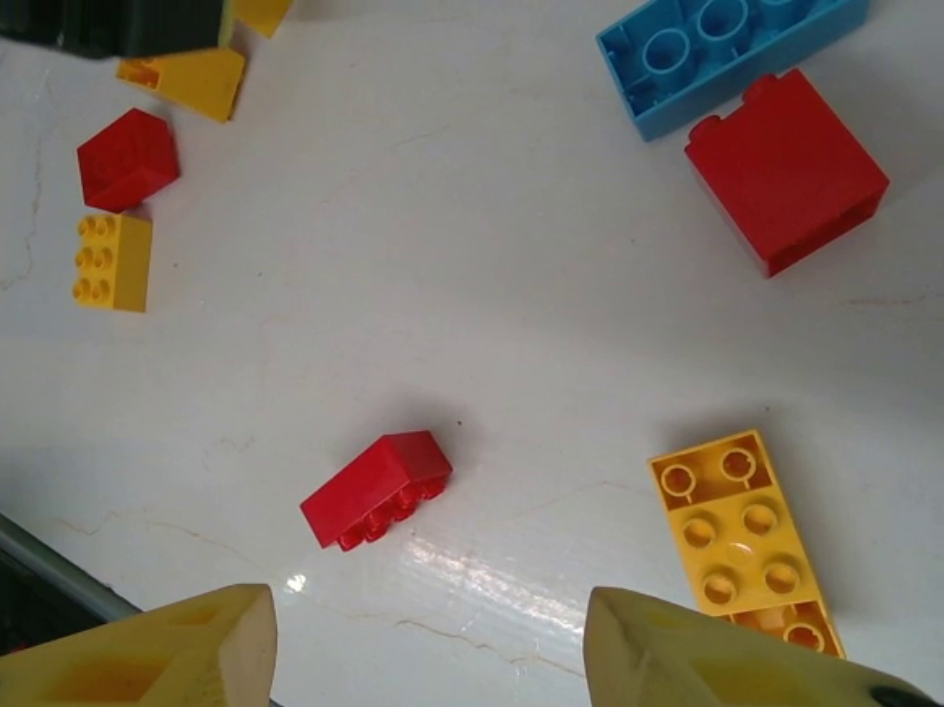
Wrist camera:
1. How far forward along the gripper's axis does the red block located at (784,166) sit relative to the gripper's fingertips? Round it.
Looks like 10 centimeters.
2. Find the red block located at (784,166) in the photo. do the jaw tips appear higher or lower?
In the photo, the jaw tips appear lower than the red block located at (784,166).
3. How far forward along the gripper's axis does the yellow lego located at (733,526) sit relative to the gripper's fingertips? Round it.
Looks like 7 centimeters.
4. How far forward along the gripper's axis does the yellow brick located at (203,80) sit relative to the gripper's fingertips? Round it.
Looks like 24 centimeters.
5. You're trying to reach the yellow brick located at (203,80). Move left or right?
Left, I think.
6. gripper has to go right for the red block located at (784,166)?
Yes
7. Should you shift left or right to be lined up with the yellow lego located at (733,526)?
Right, that's it.
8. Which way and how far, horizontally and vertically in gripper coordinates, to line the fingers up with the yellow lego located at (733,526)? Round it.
Move 9 centimeters to the right and 4 centimeters down.
